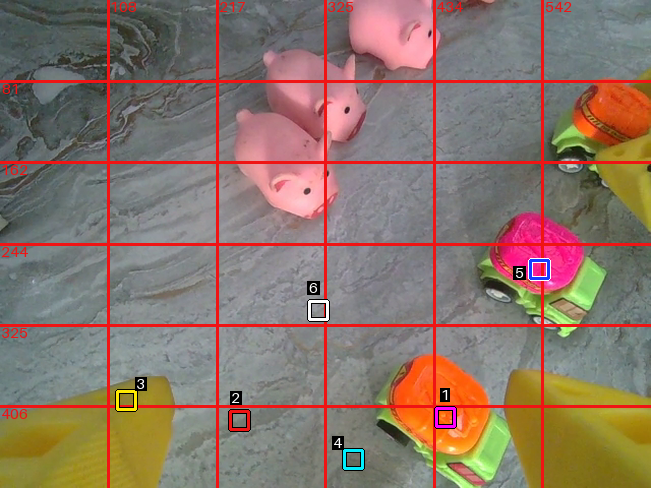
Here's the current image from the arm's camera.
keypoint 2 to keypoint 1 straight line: 7.5 cm
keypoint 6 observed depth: 16.3 cm
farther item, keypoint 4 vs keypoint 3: Keypoint 4
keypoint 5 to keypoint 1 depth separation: 2.3 cm
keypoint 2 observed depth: 14.8 cm
